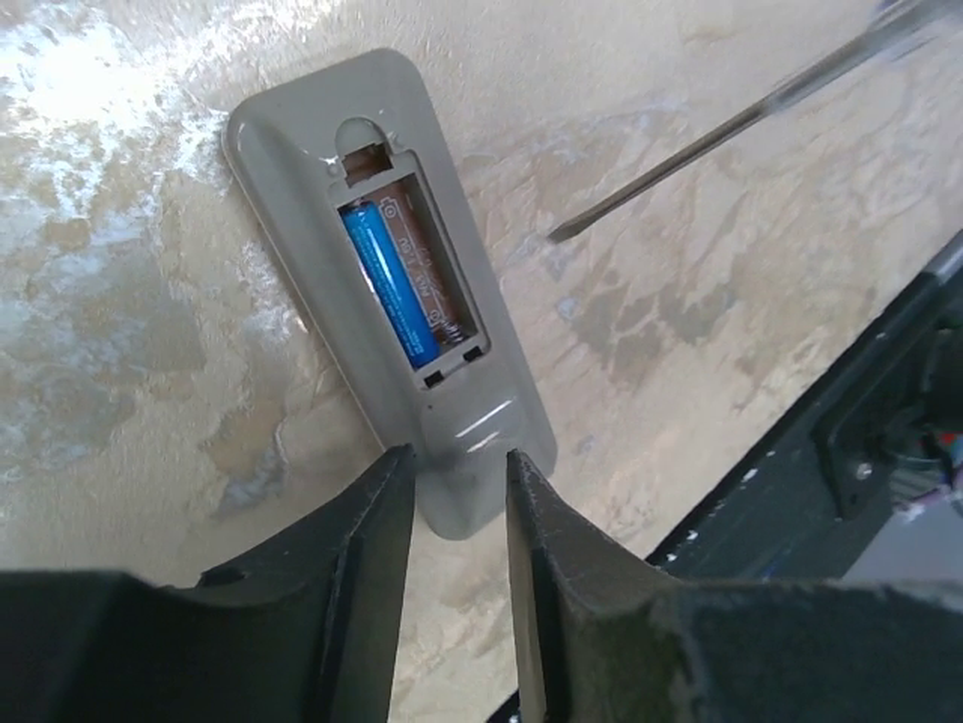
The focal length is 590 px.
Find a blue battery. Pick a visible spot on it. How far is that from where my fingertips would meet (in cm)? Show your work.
Where the fingertips would meet: pixel (458, 463), depth: about 14.8 cm
Blue battery: pixel (363, 219), depth: about 13.6 cm
Ahead = object depth - fingertip depth = 13.6 - 14.8 = -1.2 cm
Right of the fingertips: about -2.2 cm
Down from the fingertips: about -5.9 cm
Distance = sqrt(ahead^2 + right^2 + down^2) = sqrt((-1.2)^2 + (-2.2)^2 + (-5.9)^2) = 6.4 cm
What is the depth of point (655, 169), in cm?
20.6
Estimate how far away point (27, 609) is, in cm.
3.2
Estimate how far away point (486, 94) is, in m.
0.167
